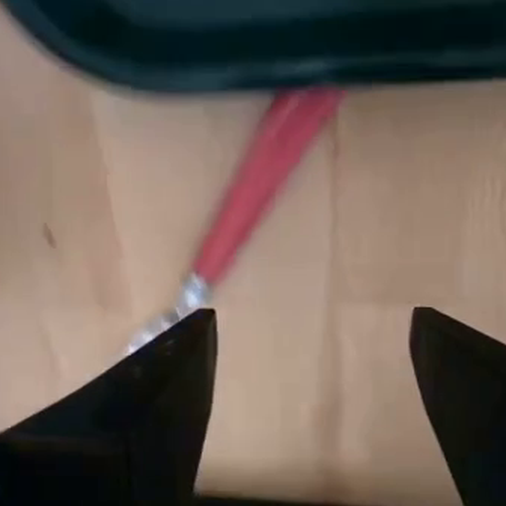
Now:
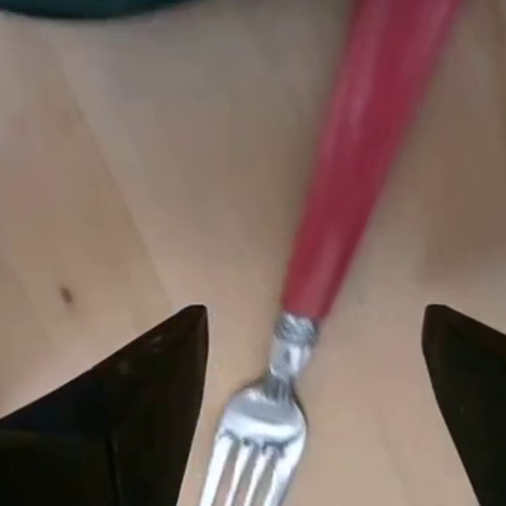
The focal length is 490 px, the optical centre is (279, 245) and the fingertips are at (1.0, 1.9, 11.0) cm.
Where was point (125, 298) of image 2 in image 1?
[89, 246]
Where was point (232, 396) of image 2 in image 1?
[146, 321]
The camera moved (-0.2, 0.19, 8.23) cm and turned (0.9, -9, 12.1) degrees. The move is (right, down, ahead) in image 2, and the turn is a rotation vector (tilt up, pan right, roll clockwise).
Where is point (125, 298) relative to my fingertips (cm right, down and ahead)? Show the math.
Same point in image 1: (89, 246)
Lens distortion: small
With the camera's turn undone = (89, 246) rotated by (-0.9, 9, -12.1) degrees = (177, 284)
Shift in x = 177 - 125 = 52 px
Pixels from centre = 177 - 279 = -102 px
Depth = (focal length * move right - pixels from centre * move ahead) / shift = (490 * (-0.2) - (-102) * 8.23) / 52 = (-98 - (-839.46)) / 52 = 741.46 / 52 = 14.3 cm
Right of the camera = (x - centre x) * depth / focal length = (125 - 279) * 14.3 / 490 = -4.5 cm
Down from the camera = (y - centre y) * depth / focal length = (298 - 245) * 14.3 / 490 = 1.5 cm
Offset = (right, down, depth) - fingertips = (-4.5, 1.5, 14.3) - (1.0, 1.9, 11.0) = (-5.5, -0.4, 3.3) cm
Between the fingers? no
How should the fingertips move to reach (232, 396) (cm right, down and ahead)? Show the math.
Same point in image 1: (146, 321)
Lens distortion: small
With the camera's turn undone = (146, 321) rotated by (-0.9, 9, -12.1) degrees = (244, 344)
Shift in y = 344 - 396 = -52 px
Pixels from centre = 344 - 245 = 99 px
Depth = (focal length * move down - pixels from centre * move ahead) / shift = (490 * 0.19 - 99 * 8.23) / (-52) = (93.1 - 814.77) / (-52) = -721.67 / (-52) = 13.9 cm
Right of the camera = (x - centre x) * depth / focal length = (232 - 279) * 13.9 / 490 = -1.3 cm
Down from the camera = (y - centre y) * depth / focal length = (396 - 245) * 13.9 / 490 = 4.3 cm
Offset = (right, down, depth) - fingertips = (-1.3, 4.3, 13.9) - (1.0, 1.9, 11.0) = (-2.3, 2.4, 2.9) cm
Between the fingers? no
